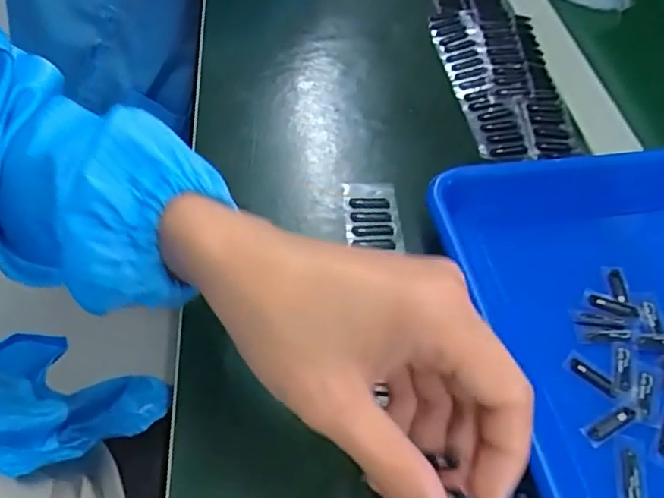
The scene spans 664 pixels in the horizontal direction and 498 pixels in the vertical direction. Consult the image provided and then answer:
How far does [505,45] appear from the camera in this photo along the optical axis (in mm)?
513

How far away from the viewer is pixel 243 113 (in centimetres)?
45.1

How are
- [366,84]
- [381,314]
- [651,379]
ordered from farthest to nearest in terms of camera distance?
[366,84] > [651,379] > [381,314]

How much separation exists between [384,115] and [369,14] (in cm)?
16.5

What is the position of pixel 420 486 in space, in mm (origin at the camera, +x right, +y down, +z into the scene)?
(31, 84, 205)

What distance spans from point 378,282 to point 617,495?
17.9cm

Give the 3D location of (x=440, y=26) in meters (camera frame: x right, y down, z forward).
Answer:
(0.104, -0.214, 0.559)

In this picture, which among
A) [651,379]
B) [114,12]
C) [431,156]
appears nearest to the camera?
[651,379]

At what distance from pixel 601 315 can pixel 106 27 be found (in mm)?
703

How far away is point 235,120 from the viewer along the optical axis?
454mm

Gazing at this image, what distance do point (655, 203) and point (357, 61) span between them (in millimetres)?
263

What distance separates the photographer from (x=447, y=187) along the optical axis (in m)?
0.380

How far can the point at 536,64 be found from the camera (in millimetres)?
504

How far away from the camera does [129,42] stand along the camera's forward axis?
2.529ft

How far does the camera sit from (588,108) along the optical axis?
22.94 inches

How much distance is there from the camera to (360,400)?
203 millimetres

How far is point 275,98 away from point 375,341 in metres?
0.315

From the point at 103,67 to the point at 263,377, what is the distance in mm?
717

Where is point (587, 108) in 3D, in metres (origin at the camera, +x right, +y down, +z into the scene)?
(0.255, -0.141, 0.583)

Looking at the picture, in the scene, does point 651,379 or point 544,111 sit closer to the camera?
point 651,379

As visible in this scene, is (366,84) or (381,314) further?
(366,84)

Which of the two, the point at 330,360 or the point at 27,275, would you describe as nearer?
the point at 330,360

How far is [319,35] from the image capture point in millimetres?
534
